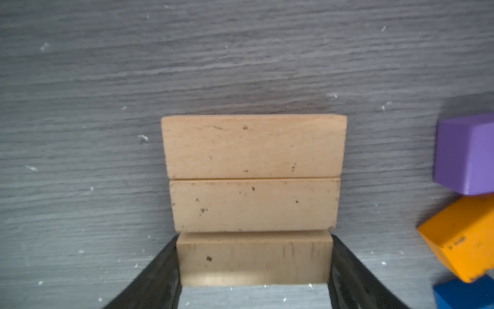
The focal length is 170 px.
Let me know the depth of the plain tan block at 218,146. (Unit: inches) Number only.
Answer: 3
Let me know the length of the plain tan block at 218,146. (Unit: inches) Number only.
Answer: 3
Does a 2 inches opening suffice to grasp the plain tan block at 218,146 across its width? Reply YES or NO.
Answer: YES
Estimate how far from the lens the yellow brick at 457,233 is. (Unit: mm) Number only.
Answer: 82
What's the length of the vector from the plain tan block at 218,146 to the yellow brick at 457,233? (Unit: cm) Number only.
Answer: 12
